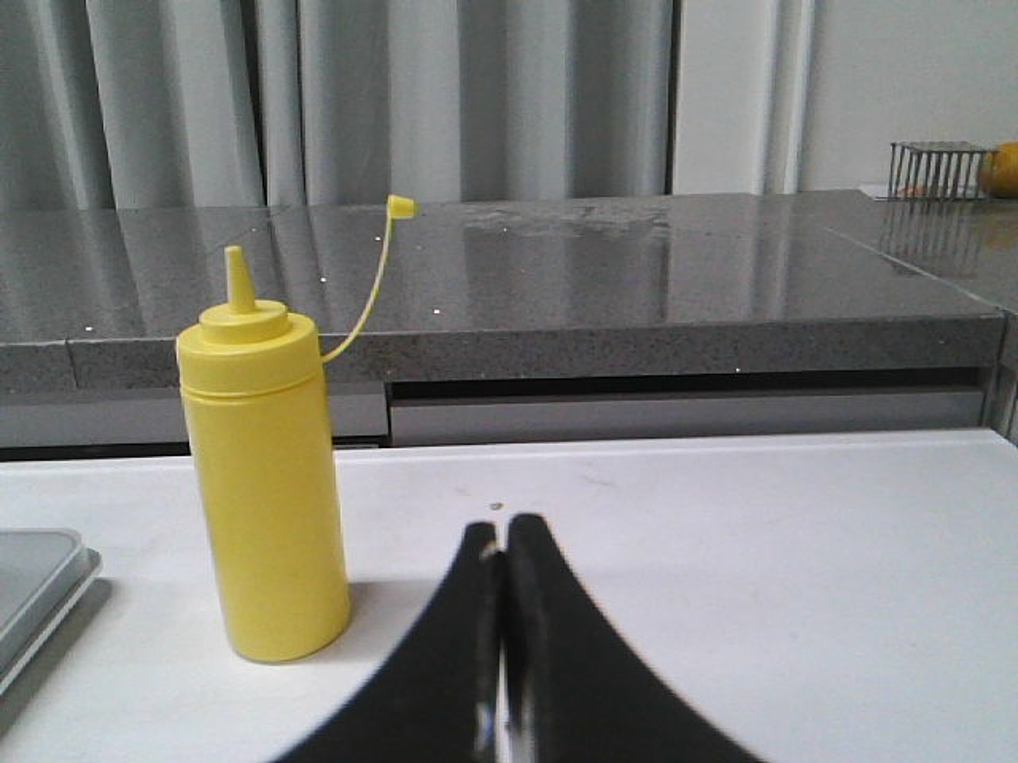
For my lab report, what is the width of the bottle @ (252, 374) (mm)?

The span of the bottle @ (252, 374) from edge to edge is 59 mm.

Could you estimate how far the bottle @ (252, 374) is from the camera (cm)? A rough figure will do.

The bottle @ (252, 374) is at a depth of 32 cm.

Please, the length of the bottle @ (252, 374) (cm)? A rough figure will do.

At full length, the bottle @ (252, 374) measures close to 20 cm.

